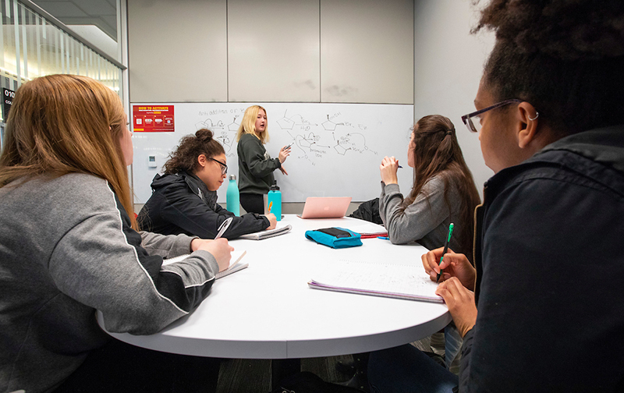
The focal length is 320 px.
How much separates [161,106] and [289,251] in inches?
116

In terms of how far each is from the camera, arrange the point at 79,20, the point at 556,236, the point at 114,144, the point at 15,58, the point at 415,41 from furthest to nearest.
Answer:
the point at 415,41, the point at 79,20, the point at 15,58, the point at 114,144, the point at 556,236

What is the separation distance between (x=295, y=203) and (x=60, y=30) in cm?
248

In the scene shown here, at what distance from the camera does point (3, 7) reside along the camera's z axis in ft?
6.42

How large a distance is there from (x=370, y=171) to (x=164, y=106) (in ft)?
7.60

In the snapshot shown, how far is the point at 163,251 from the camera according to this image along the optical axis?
1052 millimetres

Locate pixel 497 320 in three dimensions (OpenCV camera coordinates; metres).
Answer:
(0.22, 0.15, 0.39)

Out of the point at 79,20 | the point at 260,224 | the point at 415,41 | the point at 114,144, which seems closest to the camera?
the point at 114,144

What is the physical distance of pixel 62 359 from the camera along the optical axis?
0.64 metres

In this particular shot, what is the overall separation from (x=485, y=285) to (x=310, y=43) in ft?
11.6

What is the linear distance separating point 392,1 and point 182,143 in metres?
3.00

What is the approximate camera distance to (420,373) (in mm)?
777

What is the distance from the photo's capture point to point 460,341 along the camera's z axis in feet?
3.32

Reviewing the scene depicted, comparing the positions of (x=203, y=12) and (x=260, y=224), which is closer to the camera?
(x=260, y=224)

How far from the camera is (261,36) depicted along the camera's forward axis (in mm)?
3434

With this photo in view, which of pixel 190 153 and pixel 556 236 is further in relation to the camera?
pixel 190 153

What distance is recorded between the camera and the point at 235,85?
3430 millimetres

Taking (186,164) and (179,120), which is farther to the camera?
(179,120)

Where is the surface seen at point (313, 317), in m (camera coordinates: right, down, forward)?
(0.00, 0.24, 0.62)

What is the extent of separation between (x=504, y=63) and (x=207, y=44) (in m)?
3.53

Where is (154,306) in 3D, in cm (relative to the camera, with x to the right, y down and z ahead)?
(-27, 19, 55)

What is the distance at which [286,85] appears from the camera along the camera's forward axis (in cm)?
346

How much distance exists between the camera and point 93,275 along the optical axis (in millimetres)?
521
